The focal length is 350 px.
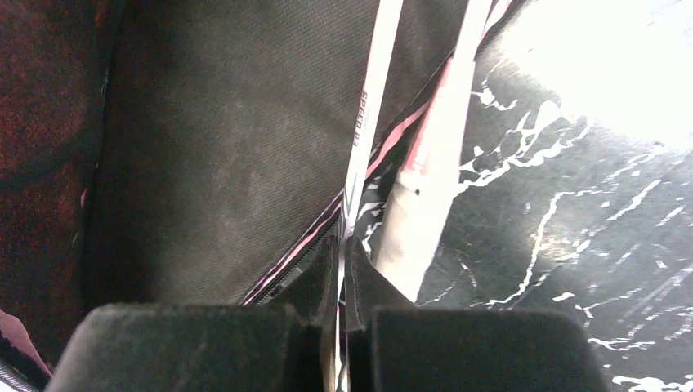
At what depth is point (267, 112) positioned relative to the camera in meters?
0.171

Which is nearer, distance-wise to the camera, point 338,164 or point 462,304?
point 338,164

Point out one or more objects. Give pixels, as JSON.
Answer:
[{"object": "thin white racket shaft", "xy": [364, 131]}]

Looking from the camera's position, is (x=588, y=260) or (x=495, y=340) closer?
(x=495, y=340)

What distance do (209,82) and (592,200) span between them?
0.188 meters

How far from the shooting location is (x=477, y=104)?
166mm

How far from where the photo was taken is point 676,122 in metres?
0.143

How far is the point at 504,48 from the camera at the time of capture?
15.5 cm

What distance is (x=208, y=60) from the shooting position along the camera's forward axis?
165 millimetres

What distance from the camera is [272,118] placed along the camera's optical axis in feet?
0.565

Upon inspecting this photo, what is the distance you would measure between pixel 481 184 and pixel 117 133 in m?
0.189

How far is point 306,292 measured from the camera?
0.087 metres

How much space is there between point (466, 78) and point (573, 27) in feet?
0.207

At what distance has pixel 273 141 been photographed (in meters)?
0.176

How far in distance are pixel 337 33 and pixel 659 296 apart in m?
0.194

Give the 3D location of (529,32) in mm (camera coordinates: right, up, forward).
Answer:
(78, 72, 150)

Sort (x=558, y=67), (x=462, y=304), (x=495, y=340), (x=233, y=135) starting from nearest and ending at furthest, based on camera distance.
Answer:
(x=495, y=340) < (x=558, y=67) < (x=233, y=135) < (x=462, y=304)

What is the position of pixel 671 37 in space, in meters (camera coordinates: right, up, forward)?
(0.126, 0.063, 0.136)
